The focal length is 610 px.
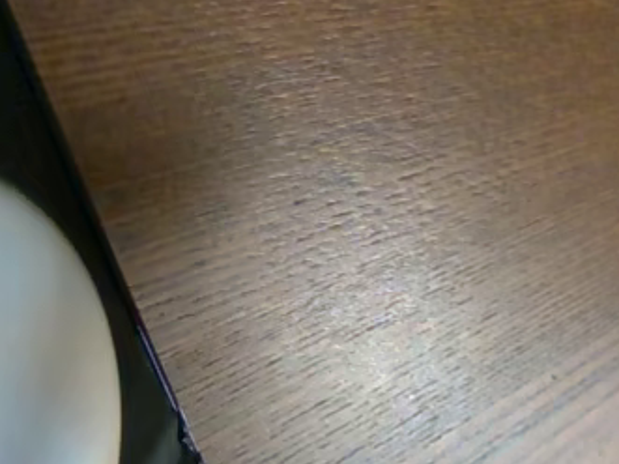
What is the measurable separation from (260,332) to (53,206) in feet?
0.153

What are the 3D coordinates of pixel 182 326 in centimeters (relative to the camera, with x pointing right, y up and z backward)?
(-2.2, -1.7, -11.2)

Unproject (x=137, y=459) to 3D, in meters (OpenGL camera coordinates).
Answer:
(-0.029, -0.039, -0.109)

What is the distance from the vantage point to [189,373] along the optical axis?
11.6 centimetres

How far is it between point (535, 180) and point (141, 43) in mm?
103

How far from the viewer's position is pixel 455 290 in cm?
14.7

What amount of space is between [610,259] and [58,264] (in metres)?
0.158

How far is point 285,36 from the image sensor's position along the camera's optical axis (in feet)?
0.356

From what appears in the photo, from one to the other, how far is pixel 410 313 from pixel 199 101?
0.070 meters

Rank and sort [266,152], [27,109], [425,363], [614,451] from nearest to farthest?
[27,109]
[266,152]
[425,363]
[614,451]

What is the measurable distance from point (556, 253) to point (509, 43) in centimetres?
6.2

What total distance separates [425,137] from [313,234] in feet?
0.110

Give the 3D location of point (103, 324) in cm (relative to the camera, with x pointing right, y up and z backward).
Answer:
(-3.1, -1.4, -9.8)

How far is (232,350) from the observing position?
0.391ft

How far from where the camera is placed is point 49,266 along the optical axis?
9.0cm

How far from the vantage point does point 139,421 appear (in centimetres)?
10.7

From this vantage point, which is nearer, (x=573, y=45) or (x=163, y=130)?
(x=163, y=130)

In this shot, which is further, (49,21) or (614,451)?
(614,451)

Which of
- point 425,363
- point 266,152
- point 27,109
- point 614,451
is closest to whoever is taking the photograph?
point 27,109

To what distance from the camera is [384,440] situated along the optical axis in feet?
0.482

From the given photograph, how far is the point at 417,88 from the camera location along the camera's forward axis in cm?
12.6

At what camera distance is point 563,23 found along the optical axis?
0.475ft

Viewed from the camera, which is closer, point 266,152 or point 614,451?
point 266,152
